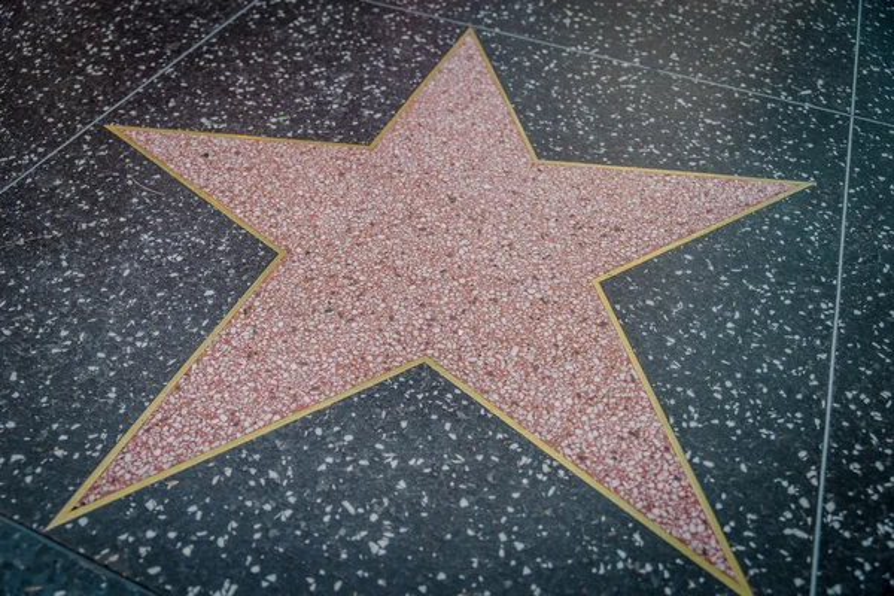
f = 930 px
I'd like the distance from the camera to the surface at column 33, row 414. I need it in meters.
0.929
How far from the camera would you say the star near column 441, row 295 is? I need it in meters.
1.017
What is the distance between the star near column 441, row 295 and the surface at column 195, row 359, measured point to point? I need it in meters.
0.269
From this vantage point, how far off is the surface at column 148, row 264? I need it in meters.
1.043
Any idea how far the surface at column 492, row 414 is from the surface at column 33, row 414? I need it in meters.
0.460
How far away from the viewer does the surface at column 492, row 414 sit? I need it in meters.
0.933
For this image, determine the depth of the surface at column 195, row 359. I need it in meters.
0.961
